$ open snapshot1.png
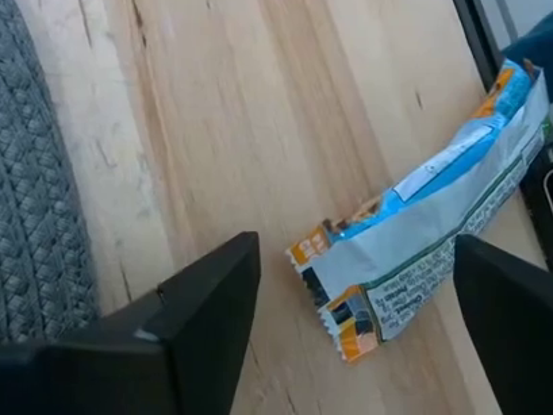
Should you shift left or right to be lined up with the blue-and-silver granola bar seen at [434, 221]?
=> right
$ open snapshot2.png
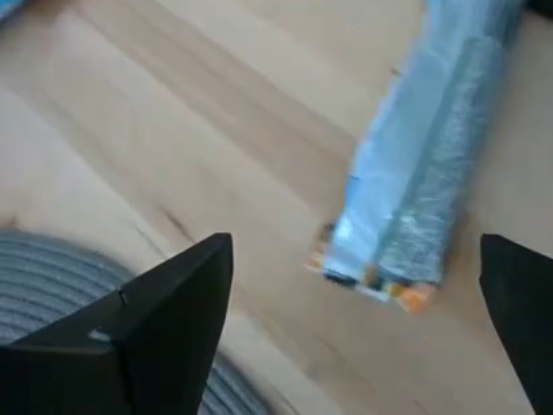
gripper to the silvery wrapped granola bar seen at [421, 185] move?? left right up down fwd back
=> right 0.018m, up 0.013m, forward 0.013m
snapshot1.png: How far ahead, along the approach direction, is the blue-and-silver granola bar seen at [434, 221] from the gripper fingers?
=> approx. 0.009m
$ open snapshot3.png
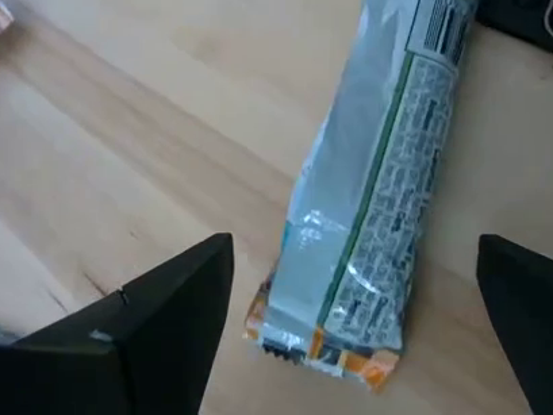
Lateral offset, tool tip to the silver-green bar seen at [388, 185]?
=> right 0.006m
